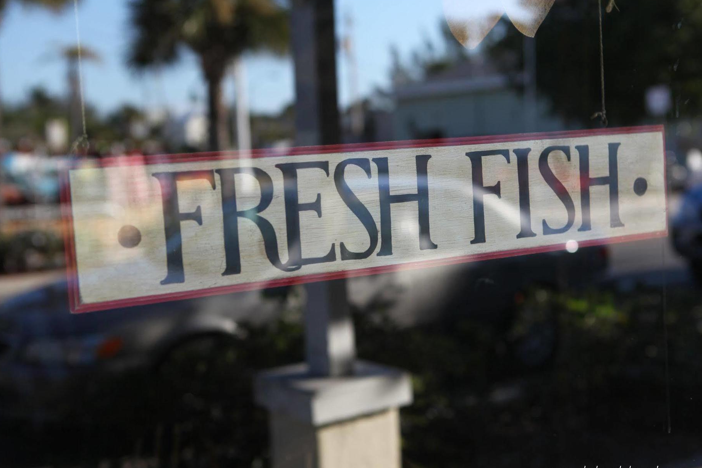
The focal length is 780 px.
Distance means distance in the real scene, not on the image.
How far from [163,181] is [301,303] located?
6.32 feet

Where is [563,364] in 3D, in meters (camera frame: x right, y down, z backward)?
(1.10, 0.68, -4.02)

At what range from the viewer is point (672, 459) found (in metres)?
2.78

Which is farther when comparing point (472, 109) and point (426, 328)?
point (426, 328)

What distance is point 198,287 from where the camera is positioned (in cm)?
150

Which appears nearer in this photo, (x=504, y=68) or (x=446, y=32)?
(x=446, y=32)

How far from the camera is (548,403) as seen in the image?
12.9 ft

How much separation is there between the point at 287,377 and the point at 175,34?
8.65ft

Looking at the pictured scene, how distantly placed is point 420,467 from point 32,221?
11097 mm

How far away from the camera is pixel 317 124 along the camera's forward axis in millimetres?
2460

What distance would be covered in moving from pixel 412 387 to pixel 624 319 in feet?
4.66

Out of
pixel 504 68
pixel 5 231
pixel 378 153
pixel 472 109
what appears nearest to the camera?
pixel 378 153

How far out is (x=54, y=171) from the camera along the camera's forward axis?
4.71 meters

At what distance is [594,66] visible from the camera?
2725mm

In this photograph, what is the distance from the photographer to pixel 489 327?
423 cm

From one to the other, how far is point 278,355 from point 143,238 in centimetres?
192

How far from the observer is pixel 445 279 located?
2.96 m

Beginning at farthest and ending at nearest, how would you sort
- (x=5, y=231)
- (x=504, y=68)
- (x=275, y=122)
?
(x=5, y=231)
(x=504, y=68)
(x=275, y=122)

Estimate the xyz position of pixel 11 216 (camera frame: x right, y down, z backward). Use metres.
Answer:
(-6.29, -0.33, -14.51)

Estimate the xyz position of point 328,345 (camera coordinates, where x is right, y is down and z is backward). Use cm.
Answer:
(-7, 38, -263)

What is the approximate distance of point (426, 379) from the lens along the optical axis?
332 centimetres

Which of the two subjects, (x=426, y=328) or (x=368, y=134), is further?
(x=426, y=328)

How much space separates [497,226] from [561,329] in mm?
2654
